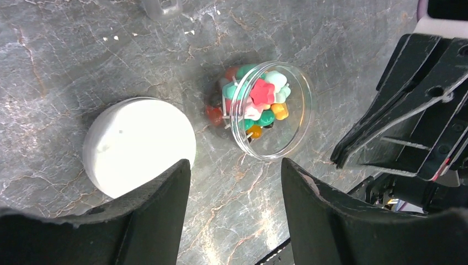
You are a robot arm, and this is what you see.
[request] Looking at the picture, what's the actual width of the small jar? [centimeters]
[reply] 9.6 cm
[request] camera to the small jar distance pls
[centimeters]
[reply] 21.3 cm
